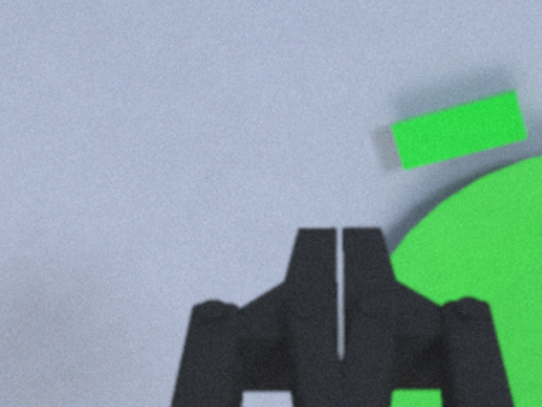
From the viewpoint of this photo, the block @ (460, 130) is 35.7 centimetres away.
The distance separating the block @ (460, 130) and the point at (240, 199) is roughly 10.5 centimetres.
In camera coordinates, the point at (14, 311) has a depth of 45.4 centimetres.
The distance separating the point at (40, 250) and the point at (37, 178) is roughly 3.5 centimetres.
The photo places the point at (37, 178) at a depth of 43.3 centimetres.
